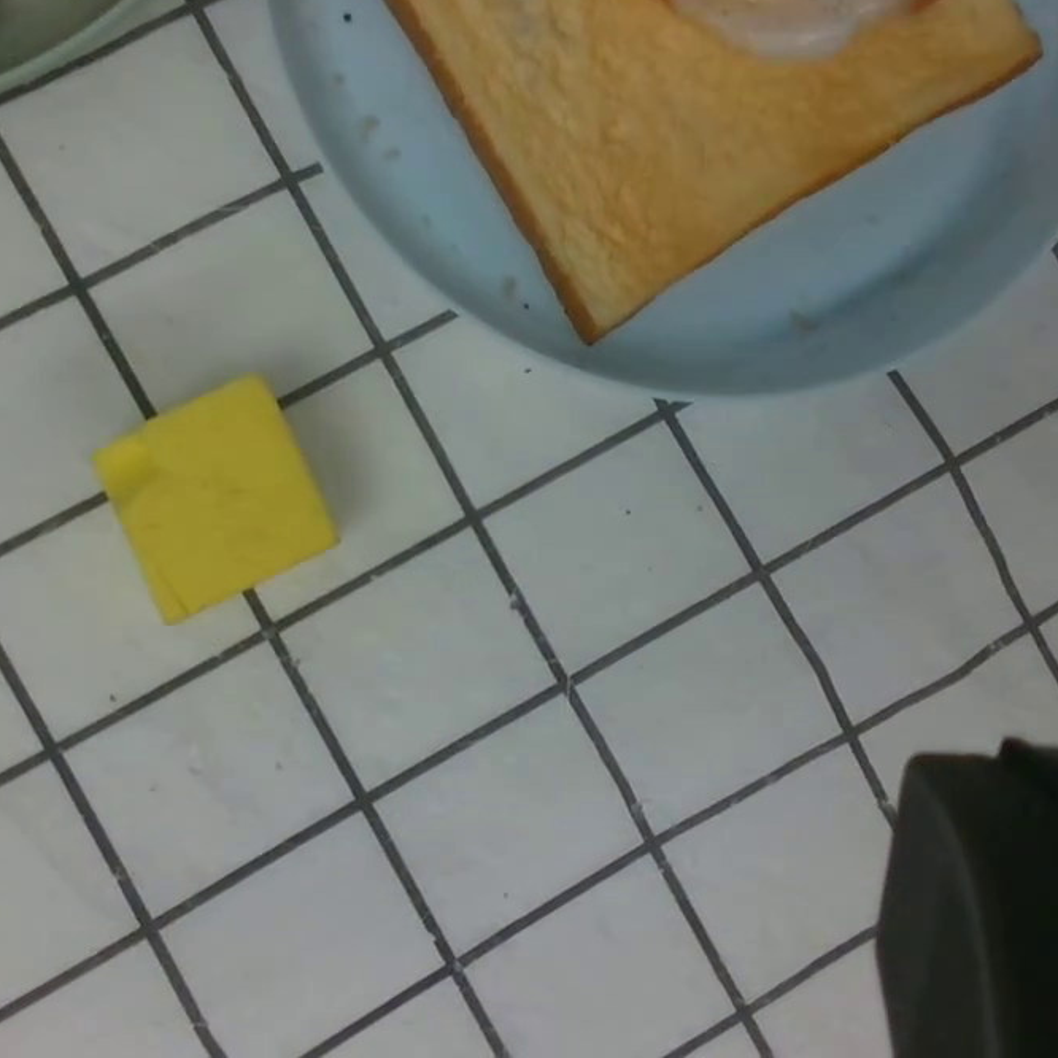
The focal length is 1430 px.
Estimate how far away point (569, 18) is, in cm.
29.1
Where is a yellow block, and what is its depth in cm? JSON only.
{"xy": [212, 488], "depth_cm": 25.8}
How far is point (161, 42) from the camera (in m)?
0.297
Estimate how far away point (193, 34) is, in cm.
29.8
